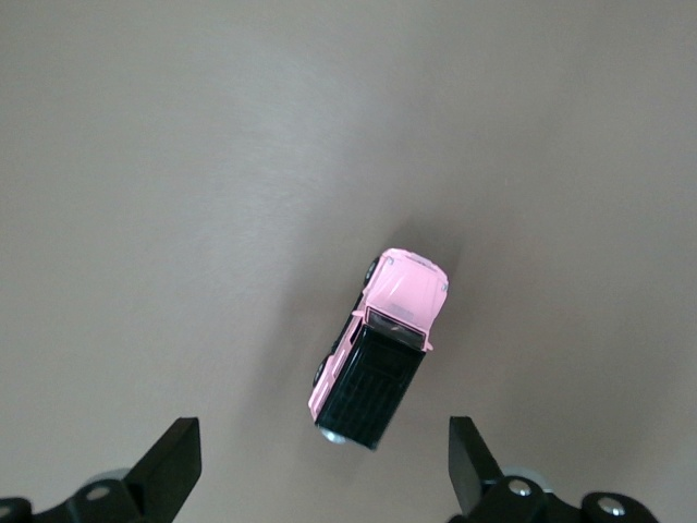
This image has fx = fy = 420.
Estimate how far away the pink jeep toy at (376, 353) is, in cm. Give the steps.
Real size ≈ 13.1 cm
Edge pixels: (332, 441), (425, 259)
Size in pixels = √((425 - 332)² + (441 - 259)²) = 204 px
Depth = focal length × real size / size in pixels = 420 × 13.1 / 204 = 27.0 cm
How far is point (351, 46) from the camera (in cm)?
28.1
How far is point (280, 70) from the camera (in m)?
0.28
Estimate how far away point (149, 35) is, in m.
0.27
